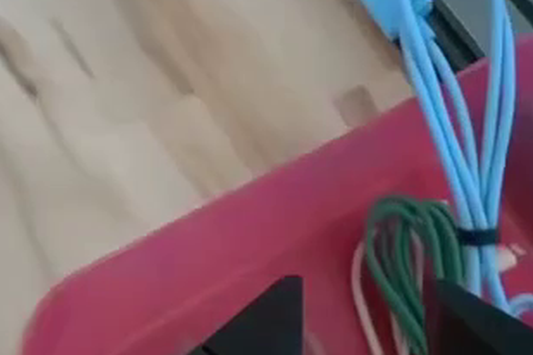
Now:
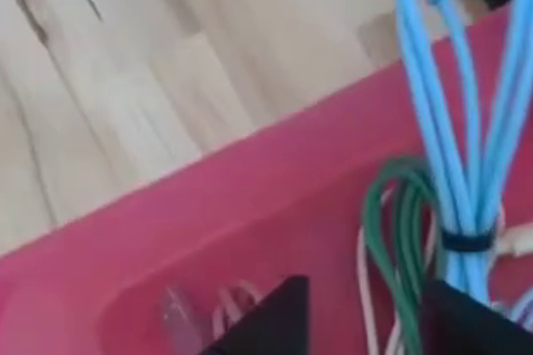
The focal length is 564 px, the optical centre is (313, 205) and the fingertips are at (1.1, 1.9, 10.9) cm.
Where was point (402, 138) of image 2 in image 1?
[391, 180]
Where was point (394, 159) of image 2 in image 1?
[384, 198]
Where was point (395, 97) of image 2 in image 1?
[387, 141]
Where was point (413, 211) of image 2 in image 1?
[403, 242]
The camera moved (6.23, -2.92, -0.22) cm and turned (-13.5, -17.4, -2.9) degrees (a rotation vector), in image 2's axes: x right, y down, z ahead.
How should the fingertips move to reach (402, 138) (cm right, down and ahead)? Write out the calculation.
Match in image 1: (391, 180)
Lens distortion: small
With the camera's turn undone = (391, 180) rotated by (13.5, 17.4, 2.9) degrees = (593, 42)
Disparity in x = 593 - 402 = 191 px
Pixels from centre = 593 - 313 = 280 px
Depth = (focal length × move right - pixels from centre × move ahead) / disparity = (564 × 6.23 - 280 × (-0.22)) / 191 = (3513.72 - (-61.6)) / 191 = 3575.32 / 191 = 18.7 cm
Right of the camera = (x - centre x) × depth / focal length = (402 - 313) × 18.7 / 564 = 3.0 cm
Down from the camera = (y - centre y) × depth / focal length = (138 - 205) × 18.7 / 564 = -2.2 cm
Offset = (right, down, depth) - fingertips = (3.0, -2.2, 18.7) - (1.1, 1.9, 10.9) = (1.9, -4.1, 7.8) cm
Between the fingers? no
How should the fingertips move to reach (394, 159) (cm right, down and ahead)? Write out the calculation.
Match in image 1: (384, 198)
Lens distortion: small
With the camera's turn undone = (384, 198) rotated by (13.5, 17.4, 2.9) degrees = (581, 63)
Disparity in x = 581 - 394 = 187 px
Pixels from centre = 581 - 313 = 268 px
Depth = (focal length × move right - pixels from centre × move ahead) / disparity = (564 × 6.23 - 268 × (-0.22)) / 187 = (3513.72 - (-58.96)) / 187 = 3572.68 / 187 = 19.1 cm
Right of the camera = (x - centre x) × depth / focal length = (394 - 313) × 19.1 / 564 = 2.7 cm
Down from the camera = (y - centre y) × depth / focal length = (159 - 205) × 19.1 / 564 = -1.6 cm
Offset = (right, down, depth) - fingertips = (2.7, -1.6, 19.1) - (1.1, 1.9, 10.9) = (1.6, -3.5, 8.2) cm
Between the fingers? no
